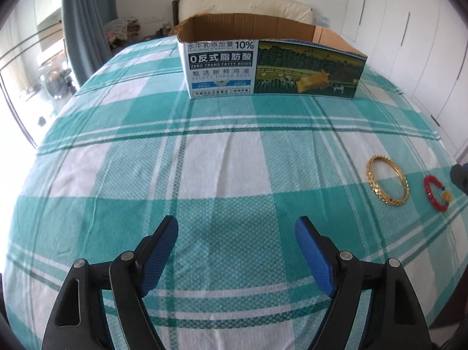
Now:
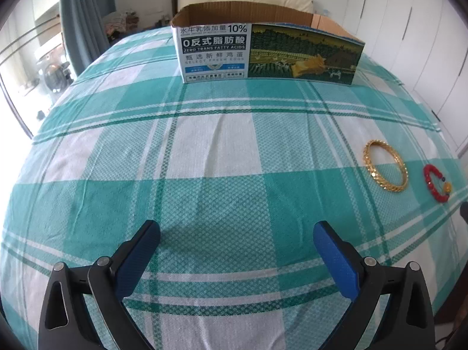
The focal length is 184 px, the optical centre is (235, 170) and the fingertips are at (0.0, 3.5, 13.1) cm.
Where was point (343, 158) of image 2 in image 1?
[347, 175]
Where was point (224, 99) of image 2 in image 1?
[231, 117]
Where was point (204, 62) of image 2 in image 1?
[211, 78]
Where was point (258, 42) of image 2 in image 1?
[265, 58]
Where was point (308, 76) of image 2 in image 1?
[312, 91]
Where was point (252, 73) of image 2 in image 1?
[258, 89]
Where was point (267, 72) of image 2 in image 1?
[272, 88]
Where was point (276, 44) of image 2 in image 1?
[282, 60]
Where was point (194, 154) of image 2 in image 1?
[205, 175]
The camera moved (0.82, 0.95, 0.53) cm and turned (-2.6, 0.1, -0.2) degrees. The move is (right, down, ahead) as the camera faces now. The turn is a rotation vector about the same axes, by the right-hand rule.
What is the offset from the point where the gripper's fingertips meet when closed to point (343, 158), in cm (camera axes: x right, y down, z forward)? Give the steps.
In image 1: (347, 175)
Lens distortion: too large to triangulate
Depth by eye: about 15.2 cm
Right of the camera: about 10.2 cm
Down from the camera: about -1.1 cm
Offset = (right, down, depth) - fingertips = (10.2, -1.1, 15.2) - (0.0, 3.5, 13.1) = (10.2, -4.6, 2.1) cm
If I closed now, would that point be between the fingertips? no
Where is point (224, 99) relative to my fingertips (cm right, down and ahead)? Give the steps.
In image 1: (231, 117)
Lens distortion: small
Corrected for the turn = (231, 117) rotated by (2.6, -0.1, 0.2) degrees = (231, 108)
Disparity in y = 108 - 99 = 9 px, too small to triangulate
Depth by eye: about 19.4 cm
Right of the camera: about -1.2 cm
Down from the camera: about -7.8 cm
Offset = (right, down, depth) - fingertips = (-1.2, -7.8, 19.4) - (0.0, 3.5, 13.1) = (-1.2, -11.3, 6.3) cm
If I closed now, would that point be between the fingertips? no
